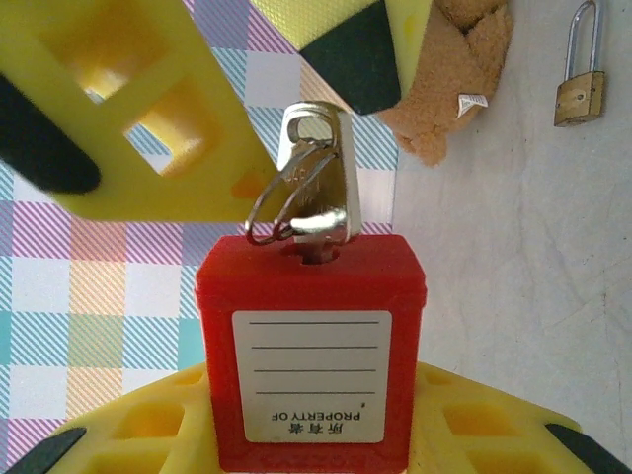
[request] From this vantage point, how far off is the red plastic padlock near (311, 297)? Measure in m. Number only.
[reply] 0.062
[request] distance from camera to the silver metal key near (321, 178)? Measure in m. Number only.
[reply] 0.063
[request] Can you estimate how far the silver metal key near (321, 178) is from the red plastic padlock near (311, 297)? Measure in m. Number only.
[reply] 0.019
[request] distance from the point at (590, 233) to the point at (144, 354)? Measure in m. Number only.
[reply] 0.629
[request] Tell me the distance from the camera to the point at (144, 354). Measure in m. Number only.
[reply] 0.635
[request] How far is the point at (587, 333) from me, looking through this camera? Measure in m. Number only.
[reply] 0.226
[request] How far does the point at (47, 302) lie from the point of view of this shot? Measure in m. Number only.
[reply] 0.621
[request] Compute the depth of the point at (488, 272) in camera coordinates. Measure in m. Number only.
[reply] 0.338
